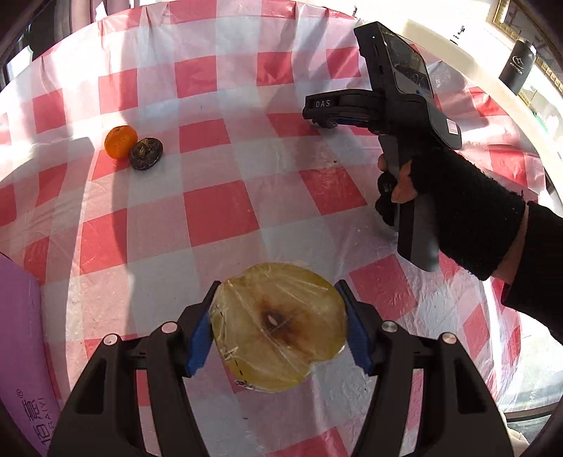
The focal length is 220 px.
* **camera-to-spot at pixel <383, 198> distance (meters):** 0.182
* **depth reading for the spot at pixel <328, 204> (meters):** 0.200
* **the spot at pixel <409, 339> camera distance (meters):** 0.061
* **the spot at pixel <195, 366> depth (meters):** 0.065
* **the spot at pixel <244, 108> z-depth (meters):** 0.257
